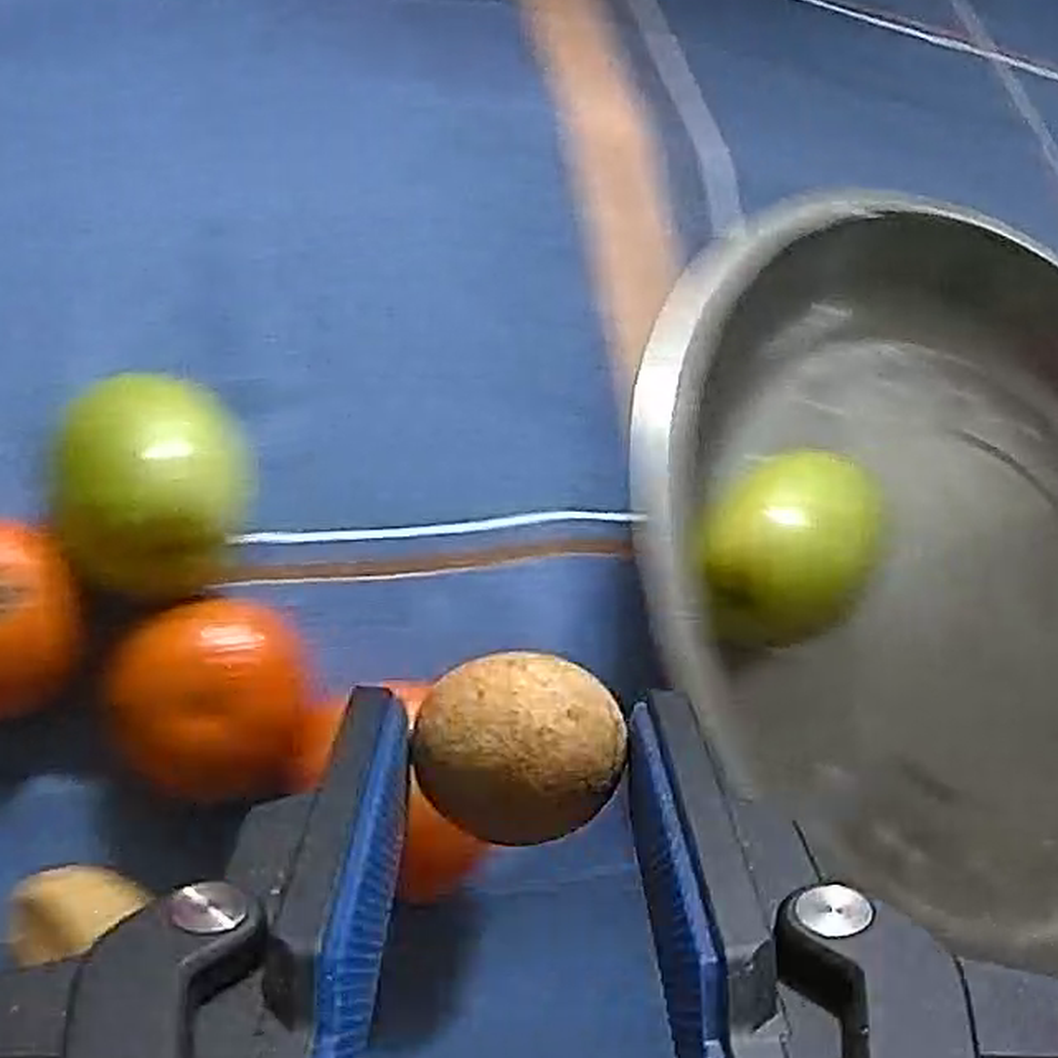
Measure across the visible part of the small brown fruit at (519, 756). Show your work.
Actual size ≈ 2.3 cm
Opposite edges: (519, 652), (519, 844)
Apparent size = 844 − 652 = 192 px
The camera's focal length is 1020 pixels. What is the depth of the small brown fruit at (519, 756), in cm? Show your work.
Depth = focal length × actual size / apparent size = 1020 × 2.3 / 192 = 12.2 cm
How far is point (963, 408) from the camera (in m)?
0.29
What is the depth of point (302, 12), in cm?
27.4
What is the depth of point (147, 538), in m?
0.16
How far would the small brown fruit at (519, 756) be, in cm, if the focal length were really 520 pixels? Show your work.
Depth = focal length × actual size / apparent size = 520 × 2.3 / 192 = 6.2 cm
